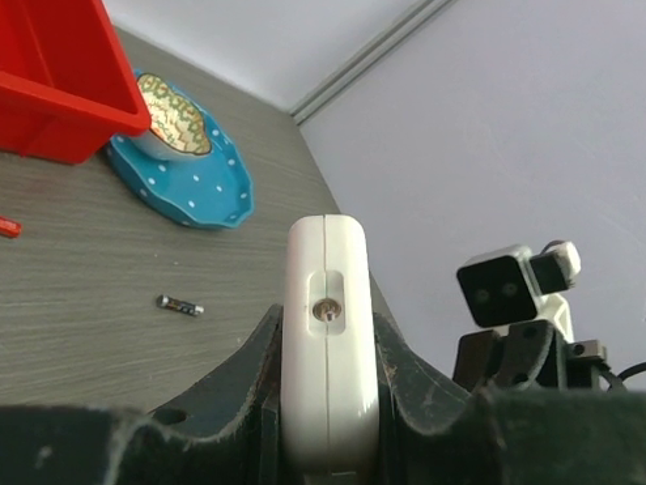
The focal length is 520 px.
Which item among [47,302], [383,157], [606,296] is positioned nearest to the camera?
[47,302]

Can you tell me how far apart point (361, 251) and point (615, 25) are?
801 mm

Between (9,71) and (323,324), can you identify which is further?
(9,71)

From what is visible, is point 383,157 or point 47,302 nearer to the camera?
point 47,302

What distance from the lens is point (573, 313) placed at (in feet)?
2.327

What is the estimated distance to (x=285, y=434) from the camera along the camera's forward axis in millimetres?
81

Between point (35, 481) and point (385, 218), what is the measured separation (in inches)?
33.42

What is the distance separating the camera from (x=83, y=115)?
0.370 m

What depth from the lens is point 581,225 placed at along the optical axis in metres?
0.716

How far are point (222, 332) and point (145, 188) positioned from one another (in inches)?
5.79

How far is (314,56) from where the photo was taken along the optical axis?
874 millimetres

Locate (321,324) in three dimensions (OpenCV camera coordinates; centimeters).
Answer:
(0.0, 1.5, 9.1)

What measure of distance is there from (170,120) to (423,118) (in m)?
0.453

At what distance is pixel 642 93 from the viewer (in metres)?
0.692

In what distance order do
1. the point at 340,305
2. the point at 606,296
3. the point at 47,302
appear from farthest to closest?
the point at 606,296
the point at 47,302
the point at 340,305

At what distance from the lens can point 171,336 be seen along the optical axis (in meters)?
0.419

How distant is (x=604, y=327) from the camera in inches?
27.06

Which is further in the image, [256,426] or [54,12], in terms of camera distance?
[54,12]

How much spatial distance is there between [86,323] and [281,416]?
1.065 ft

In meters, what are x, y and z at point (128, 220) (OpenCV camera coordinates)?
(-0.170, -0.019, 0.457)

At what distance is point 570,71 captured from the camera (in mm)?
744

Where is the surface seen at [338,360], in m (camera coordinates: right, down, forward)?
(0.003, 0.020, 0.086)

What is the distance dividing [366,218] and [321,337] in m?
0.804
